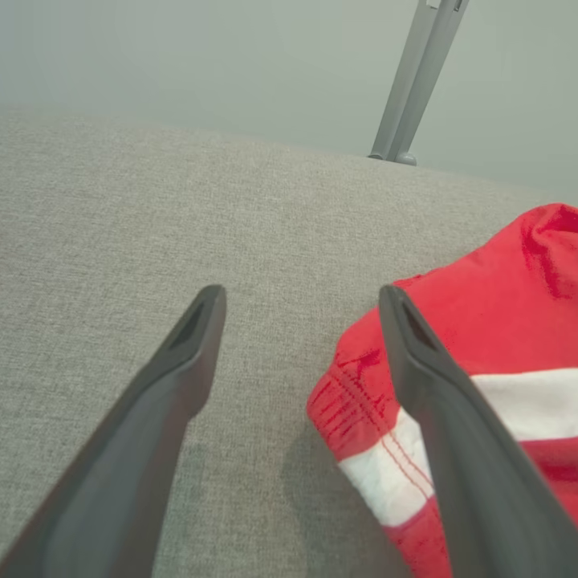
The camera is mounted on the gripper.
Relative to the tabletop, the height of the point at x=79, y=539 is 4 inches.
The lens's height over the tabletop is 6 inches.
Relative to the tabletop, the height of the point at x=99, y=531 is 4 inches.
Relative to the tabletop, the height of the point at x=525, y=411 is 2 inches.
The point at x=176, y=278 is 0 inches above the tabletop.
